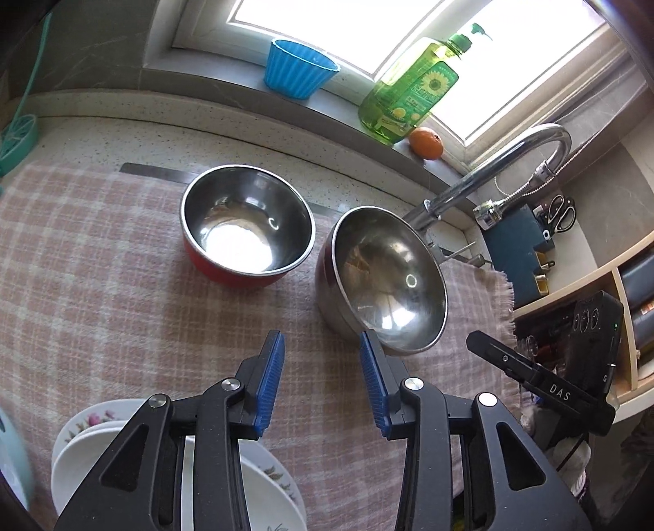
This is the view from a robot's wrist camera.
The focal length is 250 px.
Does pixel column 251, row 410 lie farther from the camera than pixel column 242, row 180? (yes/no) No
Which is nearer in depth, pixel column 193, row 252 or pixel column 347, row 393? Pixel column 193, row 252
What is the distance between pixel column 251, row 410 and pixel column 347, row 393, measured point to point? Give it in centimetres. 18.0 centimetres
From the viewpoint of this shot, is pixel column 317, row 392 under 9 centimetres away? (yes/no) No
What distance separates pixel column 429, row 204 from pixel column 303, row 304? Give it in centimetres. 22.2 centimetres
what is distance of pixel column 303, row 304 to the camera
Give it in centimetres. 24.0 centimetres
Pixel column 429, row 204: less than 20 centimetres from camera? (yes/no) No
